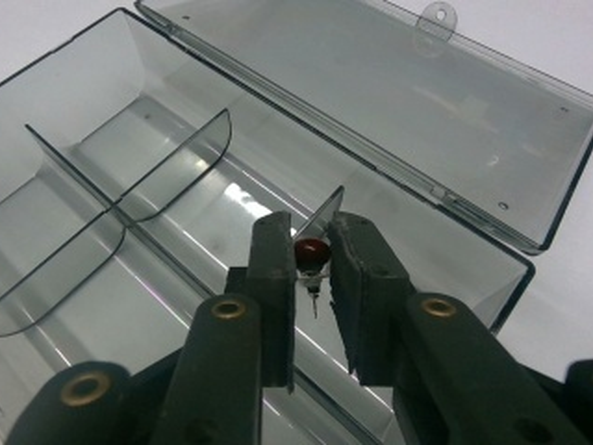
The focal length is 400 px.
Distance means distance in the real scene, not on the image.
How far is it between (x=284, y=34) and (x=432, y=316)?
0.646 ft

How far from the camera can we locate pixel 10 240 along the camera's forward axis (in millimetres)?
163

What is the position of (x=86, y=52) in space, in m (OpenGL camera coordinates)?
(-0.087, 0.070, -0.161)

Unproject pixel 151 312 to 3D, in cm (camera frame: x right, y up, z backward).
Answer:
(-5.5, -3.4, -14.9)

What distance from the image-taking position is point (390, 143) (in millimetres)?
186

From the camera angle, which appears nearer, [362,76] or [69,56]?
[69,56]

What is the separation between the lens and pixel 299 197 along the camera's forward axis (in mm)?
172

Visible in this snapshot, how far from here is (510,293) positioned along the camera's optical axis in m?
0.109

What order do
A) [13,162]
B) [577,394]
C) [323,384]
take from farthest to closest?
[13,162], [323,384], [577,394]

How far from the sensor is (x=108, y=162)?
18.2 cm

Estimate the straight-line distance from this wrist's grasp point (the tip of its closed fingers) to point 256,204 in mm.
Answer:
63

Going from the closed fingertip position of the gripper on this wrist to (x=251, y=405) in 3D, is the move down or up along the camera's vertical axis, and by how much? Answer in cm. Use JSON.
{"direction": "down", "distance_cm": 1.7}

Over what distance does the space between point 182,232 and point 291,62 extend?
110 mm

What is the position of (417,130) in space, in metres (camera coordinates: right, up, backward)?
(0.056, 0.043, -0.189)

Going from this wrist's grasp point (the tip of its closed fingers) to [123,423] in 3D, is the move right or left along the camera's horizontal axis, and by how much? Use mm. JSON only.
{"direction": "left", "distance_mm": 26}

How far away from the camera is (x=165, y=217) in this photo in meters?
0.168

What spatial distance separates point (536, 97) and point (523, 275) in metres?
0.128

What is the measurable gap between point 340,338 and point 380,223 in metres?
0.050

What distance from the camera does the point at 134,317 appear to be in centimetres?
14.8

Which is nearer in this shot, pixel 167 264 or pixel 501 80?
pixel 167 264

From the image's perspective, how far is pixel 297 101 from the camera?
19.8cm

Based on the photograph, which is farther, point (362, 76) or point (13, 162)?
point (362, 76)

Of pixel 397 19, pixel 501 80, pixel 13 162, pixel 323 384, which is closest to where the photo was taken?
pixel 323 384

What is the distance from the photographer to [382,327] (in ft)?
0.250

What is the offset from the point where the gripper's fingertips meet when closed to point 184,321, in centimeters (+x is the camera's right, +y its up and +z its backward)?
(-4.4, -3.0, -3.4)

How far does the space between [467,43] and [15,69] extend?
245 mm

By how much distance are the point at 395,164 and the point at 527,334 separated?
0.083m
